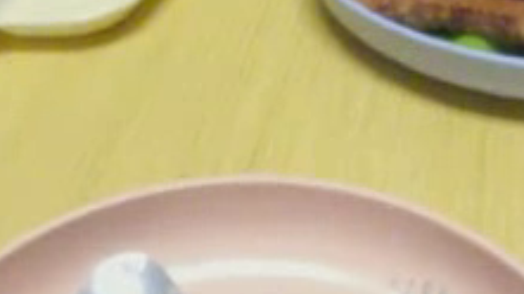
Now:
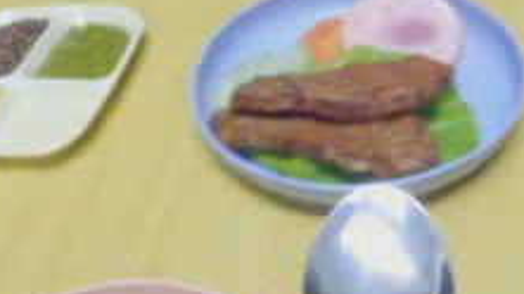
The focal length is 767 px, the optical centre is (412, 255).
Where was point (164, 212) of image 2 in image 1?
[267, 97]
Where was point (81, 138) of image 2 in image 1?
[134, 10]
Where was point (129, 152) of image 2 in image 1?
[205, 30]
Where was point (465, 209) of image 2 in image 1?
out of view
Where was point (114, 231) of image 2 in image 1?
[190, 122]
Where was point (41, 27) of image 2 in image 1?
out of view
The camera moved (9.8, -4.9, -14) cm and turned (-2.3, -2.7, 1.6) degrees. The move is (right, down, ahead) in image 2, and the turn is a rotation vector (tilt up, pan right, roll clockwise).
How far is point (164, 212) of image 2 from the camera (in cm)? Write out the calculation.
Match in image 1: (267, 97)
Lens distortion: too large to triangulate
Depth ~ 42.0 cm
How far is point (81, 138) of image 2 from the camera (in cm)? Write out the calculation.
Match in image 1: (134, 10)
Lens distortion: too large to triangulate
Depth ~ 45.4 cm
